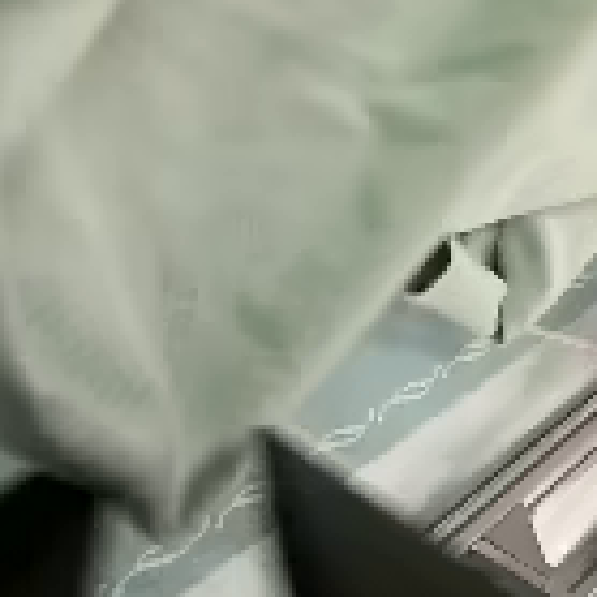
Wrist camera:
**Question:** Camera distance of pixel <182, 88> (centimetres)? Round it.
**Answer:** 20 centimetres.

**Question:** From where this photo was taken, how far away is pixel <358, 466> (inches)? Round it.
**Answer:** 13 inches.

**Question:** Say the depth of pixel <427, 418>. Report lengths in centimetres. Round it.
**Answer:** 35 centimetres.

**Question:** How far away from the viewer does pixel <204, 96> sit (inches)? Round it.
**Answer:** 8 inches.

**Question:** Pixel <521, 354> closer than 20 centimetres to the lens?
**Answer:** Nope.

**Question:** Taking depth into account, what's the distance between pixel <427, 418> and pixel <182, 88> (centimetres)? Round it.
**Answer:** 18 centimetres.

